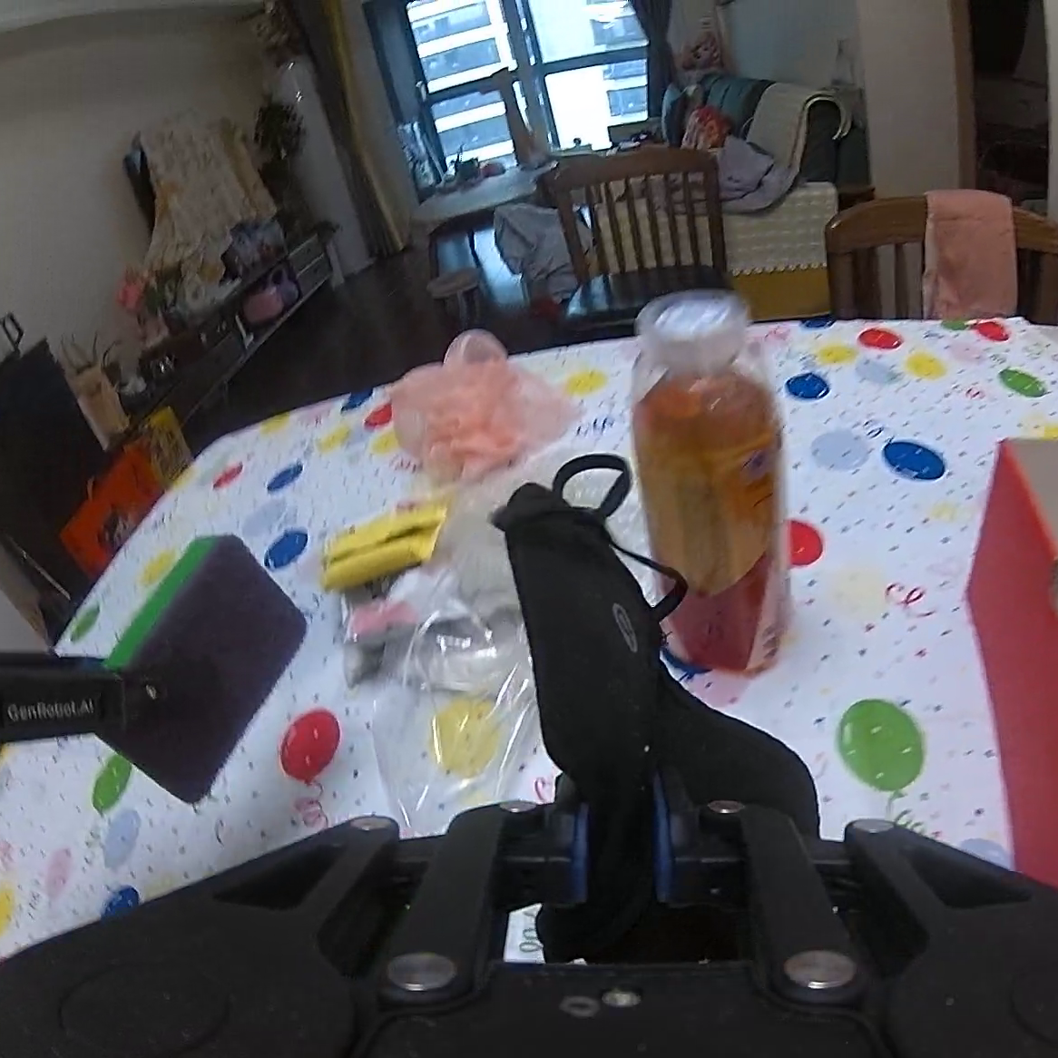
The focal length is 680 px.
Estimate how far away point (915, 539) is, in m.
0.398
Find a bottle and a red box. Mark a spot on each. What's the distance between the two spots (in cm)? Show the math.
Bottle: pixel (711, 509), depth ≈ 27.8 cm
Red box: pixel (1047, 690), depth ≈ 23.2 cm
Offset in the image plane ≈ 15.3 cm
Depth offset = 27.8 - 23.2 = 4.6 cm
Total distance = √(offset in the image plane² + depth offset²) = √(15.3² + 4.6²) = 16.0 cm
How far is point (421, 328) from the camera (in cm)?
293.6
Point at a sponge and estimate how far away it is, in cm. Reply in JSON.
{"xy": [203, 663], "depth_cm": 24.4}
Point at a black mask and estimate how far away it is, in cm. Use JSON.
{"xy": [602, 654], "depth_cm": 12.6}
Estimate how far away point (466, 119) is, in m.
3.771
